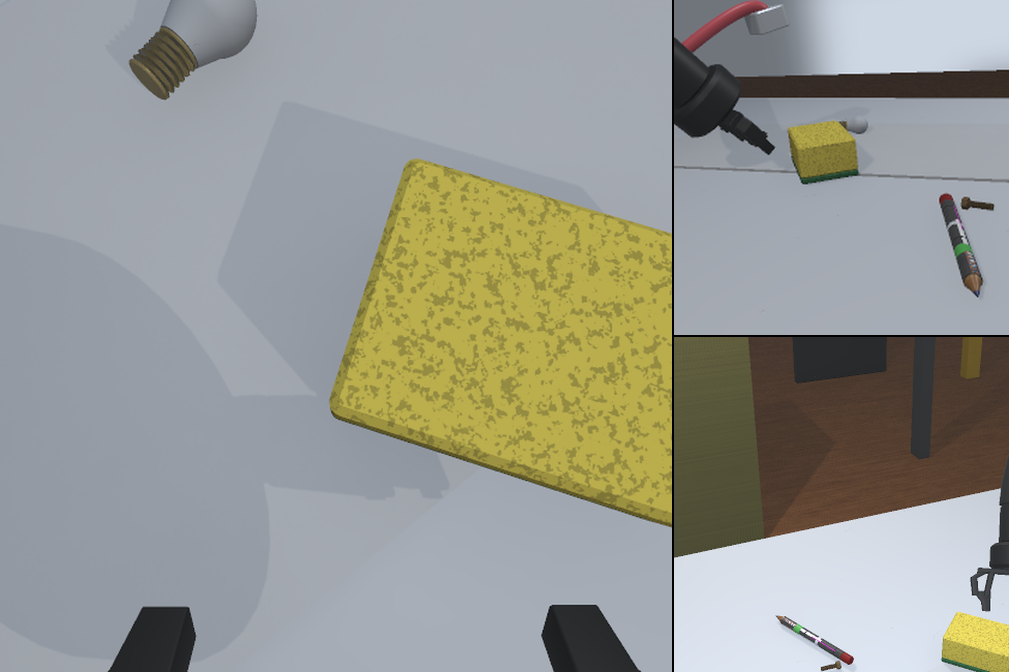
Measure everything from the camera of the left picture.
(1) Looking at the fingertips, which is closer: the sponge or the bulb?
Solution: the sponge
